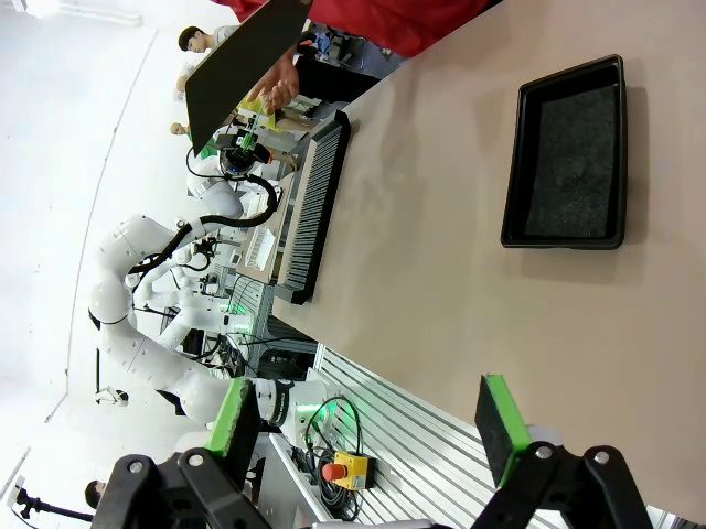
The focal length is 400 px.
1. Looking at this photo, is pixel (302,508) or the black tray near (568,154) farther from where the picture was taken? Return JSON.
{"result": "pixel (302,508)"}
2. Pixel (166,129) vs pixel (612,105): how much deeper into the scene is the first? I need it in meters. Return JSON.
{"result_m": 4.348}
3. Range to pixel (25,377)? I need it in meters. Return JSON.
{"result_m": 4.045}
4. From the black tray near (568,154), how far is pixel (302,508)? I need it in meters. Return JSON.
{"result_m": 1.025}
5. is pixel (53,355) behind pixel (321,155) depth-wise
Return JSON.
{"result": true}
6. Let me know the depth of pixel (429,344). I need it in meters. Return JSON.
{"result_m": 0.508}
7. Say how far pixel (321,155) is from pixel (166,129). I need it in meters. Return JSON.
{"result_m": 4.643}
